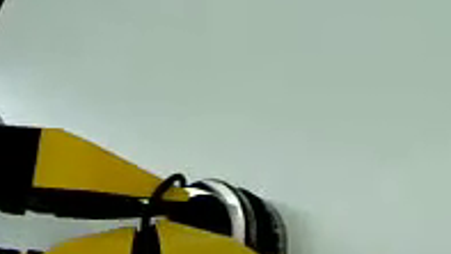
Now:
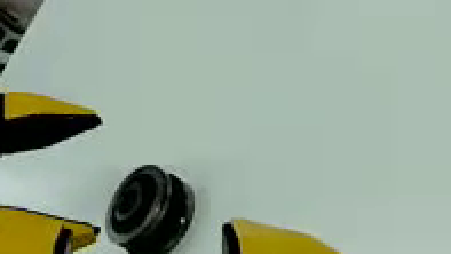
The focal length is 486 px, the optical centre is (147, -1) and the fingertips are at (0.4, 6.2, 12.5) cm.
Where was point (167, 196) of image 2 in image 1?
[252, 218]
